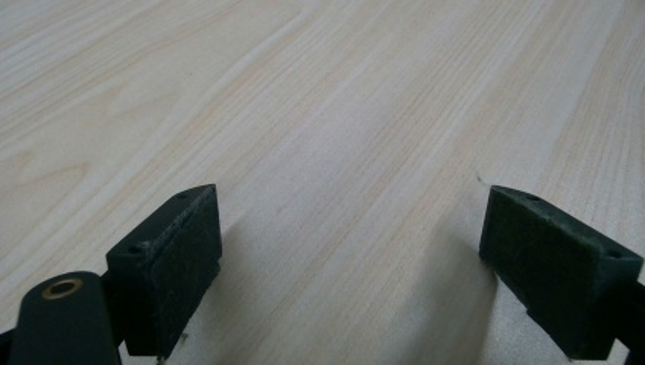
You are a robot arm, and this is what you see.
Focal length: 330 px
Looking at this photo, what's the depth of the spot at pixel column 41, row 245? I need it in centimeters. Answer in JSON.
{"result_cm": 10.5}
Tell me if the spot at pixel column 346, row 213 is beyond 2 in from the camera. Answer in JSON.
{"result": true}
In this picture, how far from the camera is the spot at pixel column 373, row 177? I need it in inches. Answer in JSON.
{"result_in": 4.6}
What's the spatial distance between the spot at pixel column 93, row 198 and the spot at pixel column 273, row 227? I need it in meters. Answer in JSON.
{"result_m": 0.063}
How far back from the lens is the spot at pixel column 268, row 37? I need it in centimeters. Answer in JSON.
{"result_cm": 14.9}
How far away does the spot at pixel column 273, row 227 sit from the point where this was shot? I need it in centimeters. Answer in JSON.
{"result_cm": 10.7}
